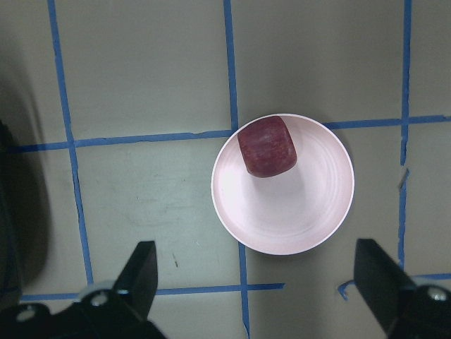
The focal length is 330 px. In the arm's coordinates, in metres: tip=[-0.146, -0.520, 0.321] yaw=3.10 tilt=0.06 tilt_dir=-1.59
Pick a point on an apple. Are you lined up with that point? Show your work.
Apple: at (268, 151)
Going straight down, the gripper lands at: (245, 169)
Offset right in the picture ≈ 0.027 m
Offset up in the picture ≈ 0.024 m
Picture right, in the arm's axes = (cos(yaw), sin(yaw)) = (cos(3.10), sin(3.10)) = (-0.999, 0.042)
Picture up, in the arm's axes = (-sin(yaw), cos(yaw)) = (-0.042, -0.999)
Move = offset right × picture right + offset up × picture up = 0.027 × (-0.999, 0.042) + 0.024 × (-0.042, -0.999) = (-0.028, -0.023) m
Goal = tip + move = (-0.146, -0.520) + (-0.028, -0.023) = (-0.174, -0.543) m
Distance to move = √((-0.028)² + (-0.023)²) = 0.036 m
Lined up (within 0.02 m)? 0.036 ≥ 0.02, so no
